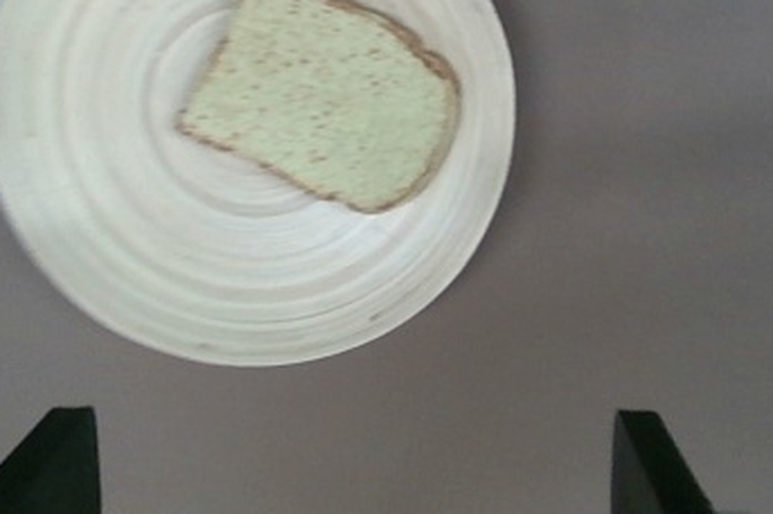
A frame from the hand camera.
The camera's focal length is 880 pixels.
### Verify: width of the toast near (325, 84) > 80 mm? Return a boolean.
True

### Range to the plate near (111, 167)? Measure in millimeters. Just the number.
521

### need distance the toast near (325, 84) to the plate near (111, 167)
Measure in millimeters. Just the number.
141

